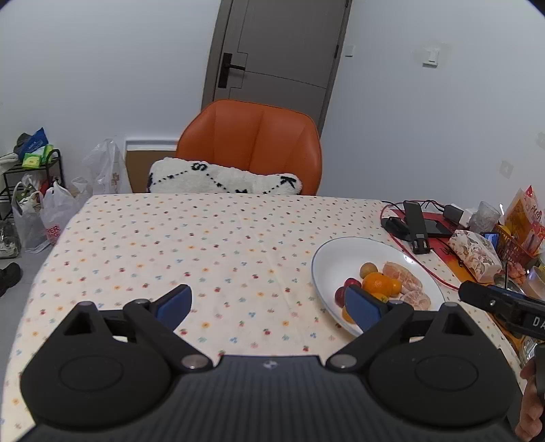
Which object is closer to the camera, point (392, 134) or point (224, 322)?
point (224, 322)

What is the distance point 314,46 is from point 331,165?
34.88 inches

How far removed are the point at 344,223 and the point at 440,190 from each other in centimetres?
73.2

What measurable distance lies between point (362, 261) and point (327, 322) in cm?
13.3

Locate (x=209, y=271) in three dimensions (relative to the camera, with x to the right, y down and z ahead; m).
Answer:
(-0.079, 0.057, 0.325)

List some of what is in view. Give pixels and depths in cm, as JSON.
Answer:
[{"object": "orange chair", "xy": [252, 146], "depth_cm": 83.7}, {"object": "spotted tablecloth", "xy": [204, 238], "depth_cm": 38.3}, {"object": "white plate", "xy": [327, 258], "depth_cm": 34.9}]

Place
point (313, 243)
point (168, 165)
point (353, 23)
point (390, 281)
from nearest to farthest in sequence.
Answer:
point (390, 281)
point (313, 243)
point (168, 165)
point (353, 23)

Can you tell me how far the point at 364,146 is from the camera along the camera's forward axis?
1378 millimetres

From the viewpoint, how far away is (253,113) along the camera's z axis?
0.813 metres

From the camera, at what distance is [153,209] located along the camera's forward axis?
42.2cm

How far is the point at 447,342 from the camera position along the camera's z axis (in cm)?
5.8

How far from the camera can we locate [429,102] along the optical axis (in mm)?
902

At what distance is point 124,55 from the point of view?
1.098 meters

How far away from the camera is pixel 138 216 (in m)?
0.394

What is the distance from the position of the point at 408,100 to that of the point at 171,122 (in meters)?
1.411

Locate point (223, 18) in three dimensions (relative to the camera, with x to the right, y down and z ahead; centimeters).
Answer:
(-28.5, -129.4, 115.1)

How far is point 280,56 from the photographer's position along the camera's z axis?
4.617 feet

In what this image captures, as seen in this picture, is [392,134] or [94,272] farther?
[392,134]
